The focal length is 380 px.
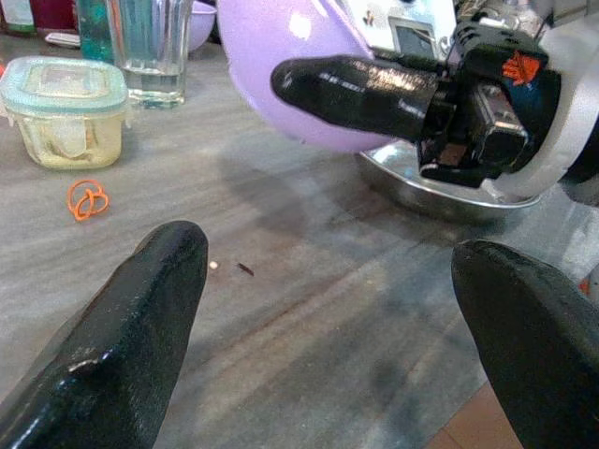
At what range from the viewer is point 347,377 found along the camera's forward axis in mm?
152

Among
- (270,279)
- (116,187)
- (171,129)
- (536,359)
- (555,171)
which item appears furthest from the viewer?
(171,129)

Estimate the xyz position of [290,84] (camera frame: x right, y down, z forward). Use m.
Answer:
(-0.005, -0.056, 0.155)

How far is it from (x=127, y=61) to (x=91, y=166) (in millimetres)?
141

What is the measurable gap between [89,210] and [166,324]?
161 millimetres

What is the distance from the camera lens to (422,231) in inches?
9.98

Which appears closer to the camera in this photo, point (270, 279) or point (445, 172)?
point (445, 172)

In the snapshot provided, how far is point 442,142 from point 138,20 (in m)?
0.285

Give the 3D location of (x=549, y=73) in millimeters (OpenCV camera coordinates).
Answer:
(88, -53, 134)

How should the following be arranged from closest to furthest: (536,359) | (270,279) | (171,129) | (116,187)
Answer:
1. (536,359)
2. (270,279)
3. (116,187)
4. (171,129)

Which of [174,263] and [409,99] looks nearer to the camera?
[174,263]

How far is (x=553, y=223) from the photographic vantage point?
11.91 inches

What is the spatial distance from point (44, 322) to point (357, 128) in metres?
0.144

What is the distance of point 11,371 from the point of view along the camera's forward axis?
0.128 meters

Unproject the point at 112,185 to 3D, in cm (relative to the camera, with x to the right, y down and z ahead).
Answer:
(-11.5, -2.3, 22.9)

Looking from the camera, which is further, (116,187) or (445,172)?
(116,187)

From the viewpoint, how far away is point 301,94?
0.506ft

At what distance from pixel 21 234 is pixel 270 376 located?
0.139 metres

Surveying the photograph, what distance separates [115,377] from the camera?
0.184 feet

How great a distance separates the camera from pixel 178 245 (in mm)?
83

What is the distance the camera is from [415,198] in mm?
269

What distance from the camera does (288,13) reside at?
0.525 ft

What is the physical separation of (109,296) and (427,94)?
0.411 ft
